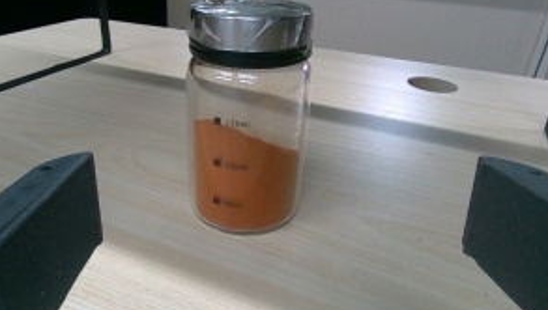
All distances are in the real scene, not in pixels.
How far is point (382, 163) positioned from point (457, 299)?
0.123m

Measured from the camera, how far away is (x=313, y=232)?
0.228 metres

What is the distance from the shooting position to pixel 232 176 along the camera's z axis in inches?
7.87

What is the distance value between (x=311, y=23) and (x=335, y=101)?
227 millimetres

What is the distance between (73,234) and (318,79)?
1.345 ft

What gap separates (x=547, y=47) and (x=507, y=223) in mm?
1734

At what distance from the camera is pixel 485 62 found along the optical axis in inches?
62.74

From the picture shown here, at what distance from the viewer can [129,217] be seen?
0.224 metres

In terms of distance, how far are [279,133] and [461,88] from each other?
0.343 meters

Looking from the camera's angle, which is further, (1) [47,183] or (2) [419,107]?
(2) [419,107]

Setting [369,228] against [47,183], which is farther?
[369,228]

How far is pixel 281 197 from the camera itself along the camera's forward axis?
0.710ft

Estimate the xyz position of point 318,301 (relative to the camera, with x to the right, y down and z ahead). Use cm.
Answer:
(2.0, 6.6, 18.6)

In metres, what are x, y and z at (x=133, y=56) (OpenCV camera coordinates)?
(-0.175, -0.123, 0.492)

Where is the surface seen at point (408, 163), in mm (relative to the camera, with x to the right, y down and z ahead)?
(97, 6, 305)

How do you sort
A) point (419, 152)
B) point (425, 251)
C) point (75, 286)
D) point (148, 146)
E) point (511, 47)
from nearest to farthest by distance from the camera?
1. point (75, 286)
2. point (425, 251)
3. point (148, 146)
4. point (419, 152)
5. point (511, 47)

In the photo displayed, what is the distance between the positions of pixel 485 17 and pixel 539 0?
0.166m

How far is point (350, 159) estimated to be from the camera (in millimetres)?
304

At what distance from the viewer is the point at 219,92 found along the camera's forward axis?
7.20 inches

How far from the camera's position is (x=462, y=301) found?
19.4cm

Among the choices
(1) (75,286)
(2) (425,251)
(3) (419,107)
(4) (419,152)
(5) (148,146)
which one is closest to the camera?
(1) (75,286)

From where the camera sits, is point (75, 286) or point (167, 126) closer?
point (75, 286)

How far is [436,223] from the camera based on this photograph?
24.5 cm
